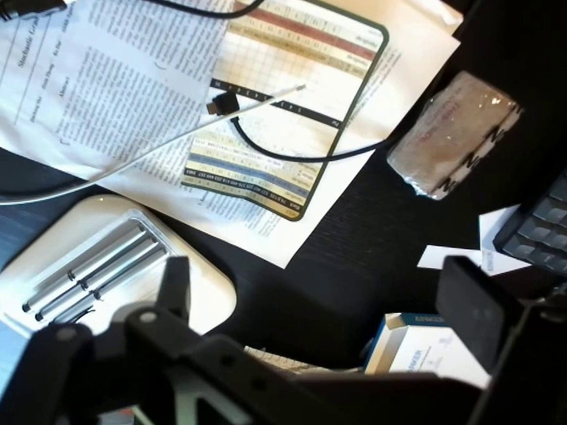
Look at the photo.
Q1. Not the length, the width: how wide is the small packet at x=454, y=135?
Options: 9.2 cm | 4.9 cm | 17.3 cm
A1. 4.9 cm

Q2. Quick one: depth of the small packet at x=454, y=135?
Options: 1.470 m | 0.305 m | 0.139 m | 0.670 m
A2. 0.305 m

